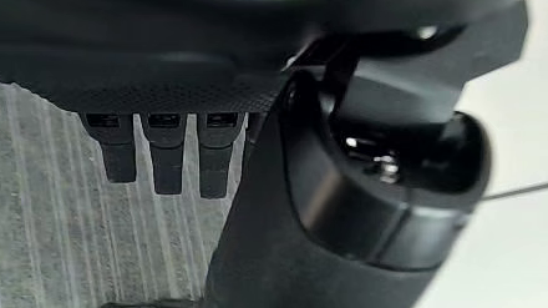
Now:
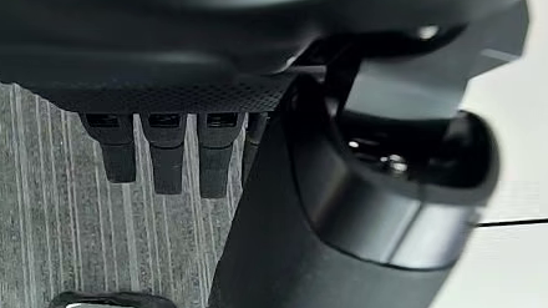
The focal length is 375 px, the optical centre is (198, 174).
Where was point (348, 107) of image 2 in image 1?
on the gripper
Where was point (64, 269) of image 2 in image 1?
[104, 281]
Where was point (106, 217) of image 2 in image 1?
[139, 227]
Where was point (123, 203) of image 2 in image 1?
[156, 212]
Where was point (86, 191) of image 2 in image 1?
[118, 203]
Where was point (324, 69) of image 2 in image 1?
on the gripper
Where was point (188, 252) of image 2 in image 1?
hidden
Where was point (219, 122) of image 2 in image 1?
on the gripper
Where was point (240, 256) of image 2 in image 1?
on the gripper
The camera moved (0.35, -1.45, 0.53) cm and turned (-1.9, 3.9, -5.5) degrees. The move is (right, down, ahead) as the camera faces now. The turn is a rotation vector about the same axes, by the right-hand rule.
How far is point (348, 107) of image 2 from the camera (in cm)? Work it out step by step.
Same point in image 1: it moves with the camera, so can't triangulate
Depth ≈ 6.0 cm
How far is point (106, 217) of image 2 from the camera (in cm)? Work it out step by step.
Same point in image 1: (139, 227)
Lens distortion: small
With the camera's turn undone = (139, 227) rotated by (1.9, -3.9, 5.5) degrees = (109, 208)
Parallax in y = 208 - 217 = -9 px, too small to triangulate
Depth ≈ 59.8 cm
